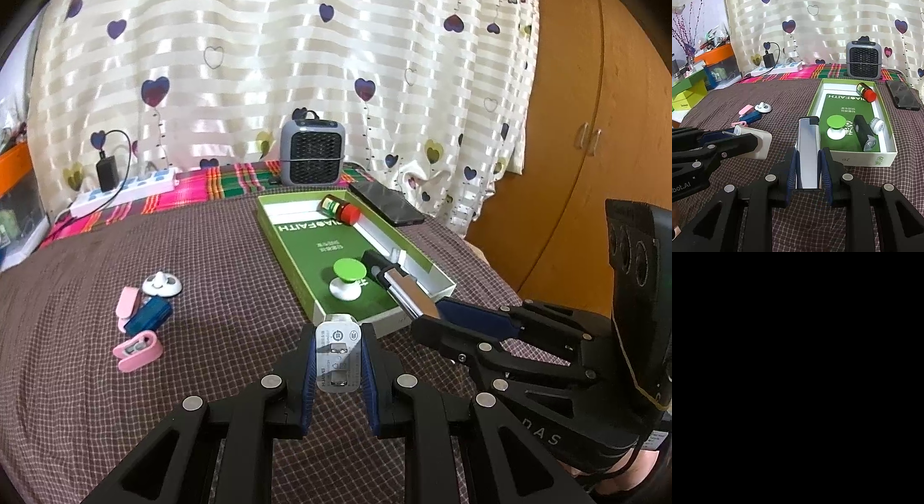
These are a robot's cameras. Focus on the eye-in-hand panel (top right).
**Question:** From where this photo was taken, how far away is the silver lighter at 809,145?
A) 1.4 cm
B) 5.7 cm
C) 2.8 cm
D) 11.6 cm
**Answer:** D)

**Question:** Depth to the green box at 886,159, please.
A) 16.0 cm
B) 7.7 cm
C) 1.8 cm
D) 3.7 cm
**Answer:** A)

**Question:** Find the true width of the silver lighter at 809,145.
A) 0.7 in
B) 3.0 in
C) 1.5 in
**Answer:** A)

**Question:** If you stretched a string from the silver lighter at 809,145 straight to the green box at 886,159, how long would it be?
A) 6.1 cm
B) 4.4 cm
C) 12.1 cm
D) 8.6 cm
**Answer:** C)

